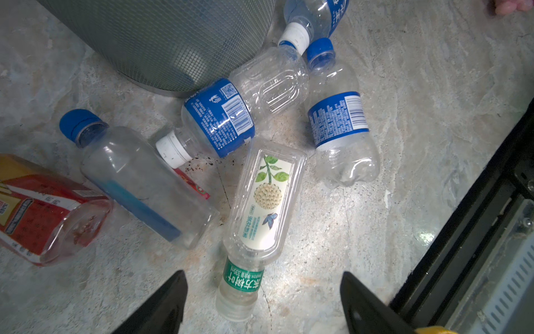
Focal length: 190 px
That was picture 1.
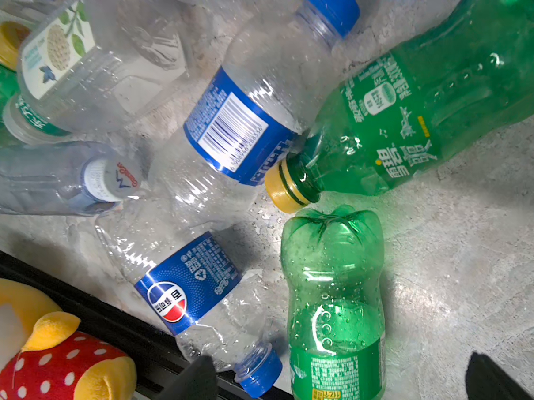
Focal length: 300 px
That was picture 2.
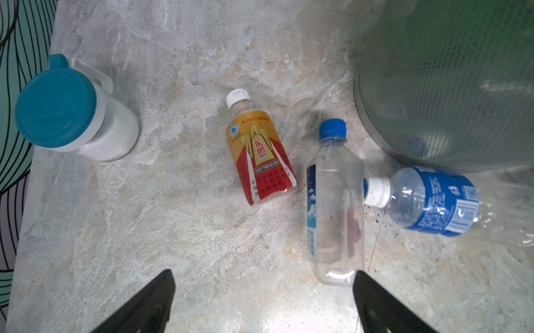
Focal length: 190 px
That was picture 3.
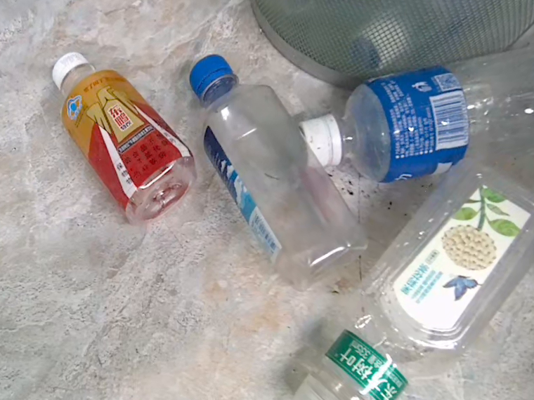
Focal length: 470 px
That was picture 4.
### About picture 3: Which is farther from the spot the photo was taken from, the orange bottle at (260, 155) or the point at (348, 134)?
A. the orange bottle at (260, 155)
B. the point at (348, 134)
B

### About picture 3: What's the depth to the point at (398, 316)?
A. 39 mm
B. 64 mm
B

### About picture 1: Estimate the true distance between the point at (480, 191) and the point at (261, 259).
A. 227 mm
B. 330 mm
B

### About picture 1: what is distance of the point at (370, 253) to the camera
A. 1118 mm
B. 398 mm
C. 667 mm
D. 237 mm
D

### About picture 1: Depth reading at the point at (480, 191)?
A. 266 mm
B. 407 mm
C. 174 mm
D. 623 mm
A

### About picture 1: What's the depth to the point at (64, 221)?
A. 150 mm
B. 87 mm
A

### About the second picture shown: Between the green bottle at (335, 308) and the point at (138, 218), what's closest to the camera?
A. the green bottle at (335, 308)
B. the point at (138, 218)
A

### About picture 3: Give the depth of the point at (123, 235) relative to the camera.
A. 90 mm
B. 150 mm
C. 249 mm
C

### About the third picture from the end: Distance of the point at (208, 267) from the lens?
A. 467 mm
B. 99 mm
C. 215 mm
C

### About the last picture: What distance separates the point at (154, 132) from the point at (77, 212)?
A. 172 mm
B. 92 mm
B

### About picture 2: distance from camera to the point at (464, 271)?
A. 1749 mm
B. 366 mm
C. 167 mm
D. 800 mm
C

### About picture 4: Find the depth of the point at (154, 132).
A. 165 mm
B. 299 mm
B

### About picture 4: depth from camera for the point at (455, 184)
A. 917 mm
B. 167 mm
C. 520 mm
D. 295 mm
D

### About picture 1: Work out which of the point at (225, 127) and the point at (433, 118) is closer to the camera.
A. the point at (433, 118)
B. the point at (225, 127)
B

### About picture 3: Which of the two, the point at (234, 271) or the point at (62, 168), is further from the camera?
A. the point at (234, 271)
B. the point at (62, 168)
B

